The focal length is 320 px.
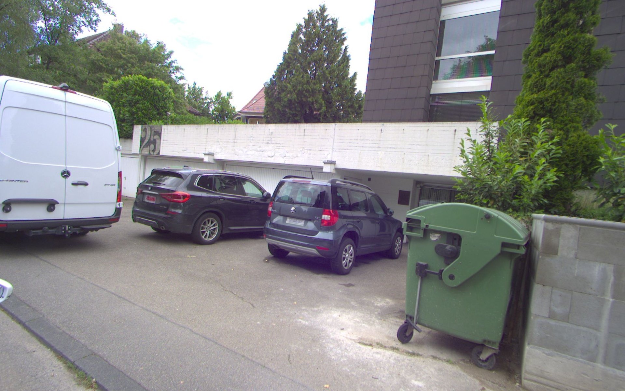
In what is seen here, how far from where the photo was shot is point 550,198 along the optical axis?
169 inches

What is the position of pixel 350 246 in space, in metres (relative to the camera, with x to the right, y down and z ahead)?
(0.67, 0.75, 5.91)

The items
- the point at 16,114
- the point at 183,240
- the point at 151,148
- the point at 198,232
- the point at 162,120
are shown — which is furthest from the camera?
the point at 162,120

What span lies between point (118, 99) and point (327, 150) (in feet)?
40.5

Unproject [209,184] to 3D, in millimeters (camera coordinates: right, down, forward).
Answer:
(-2363, -425, 7293)

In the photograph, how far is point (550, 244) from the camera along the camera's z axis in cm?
264

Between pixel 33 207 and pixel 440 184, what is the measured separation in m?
10.5

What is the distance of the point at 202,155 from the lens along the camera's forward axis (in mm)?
12929

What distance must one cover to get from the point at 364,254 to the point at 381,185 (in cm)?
514

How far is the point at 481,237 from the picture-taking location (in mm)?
2802

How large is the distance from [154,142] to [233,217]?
9250mm

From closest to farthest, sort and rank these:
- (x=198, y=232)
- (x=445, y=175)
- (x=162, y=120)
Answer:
(x=198, y=232)
(x=445, y=175)
(x=162, y=120)

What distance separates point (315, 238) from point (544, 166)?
10.9 feet

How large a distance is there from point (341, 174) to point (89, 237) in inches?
266

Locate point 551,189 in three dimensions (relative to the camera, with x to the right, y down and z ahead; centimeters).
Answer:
(284, -17, 384)

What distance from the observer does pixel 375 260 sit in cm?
758

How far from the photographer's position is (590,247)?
2506mm

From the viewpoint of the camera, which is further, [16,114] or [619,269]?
[16,114]

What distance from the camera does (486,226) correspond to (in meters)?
2.78

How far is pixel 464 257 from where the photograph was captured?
2.88m

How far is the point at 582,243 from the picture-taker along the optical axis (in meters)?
2.53

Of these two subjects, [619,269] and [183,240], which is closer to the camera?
[619,269]

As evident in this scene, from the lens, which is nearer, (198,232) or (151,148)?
(198,232)
